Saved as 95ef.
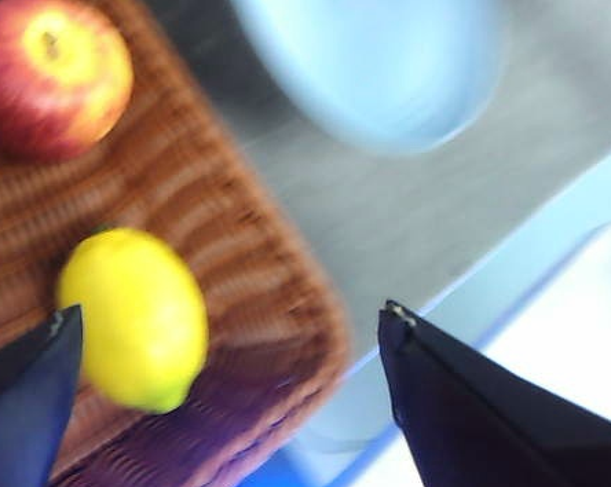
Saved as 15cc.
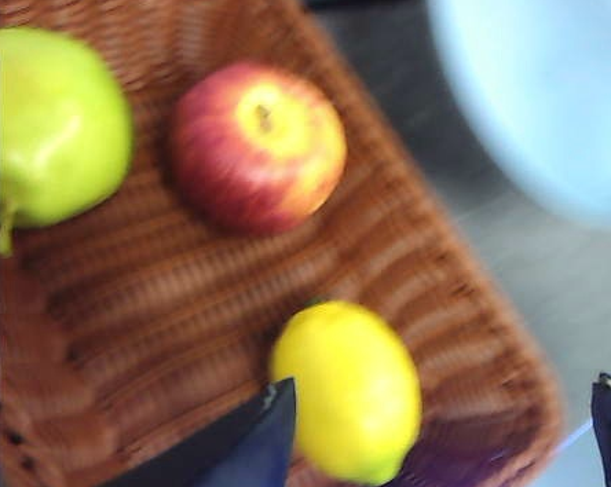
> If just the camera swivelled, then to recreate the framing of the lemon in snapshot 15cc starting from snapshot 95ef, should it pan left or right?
left
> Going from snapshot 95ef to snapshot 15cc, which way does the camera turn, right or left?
left
